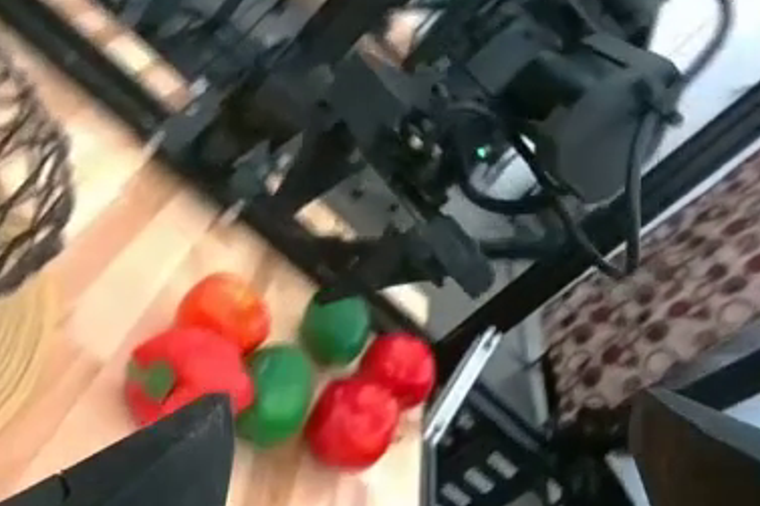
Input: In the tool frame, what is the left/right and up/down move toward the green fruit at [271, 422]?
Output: 3.6 in left, 7.9 in down
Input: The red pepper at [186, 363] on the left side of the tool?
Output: yes
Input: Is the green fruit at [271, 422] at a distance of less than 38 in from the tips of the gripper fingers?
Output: yes
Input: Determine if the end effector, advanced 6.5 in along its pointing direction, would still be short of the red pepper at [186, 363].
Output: yes
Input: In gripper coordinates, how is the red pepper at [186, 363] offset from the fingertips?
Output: 5.5 in left, 5.3 in down, 12.3 in forward
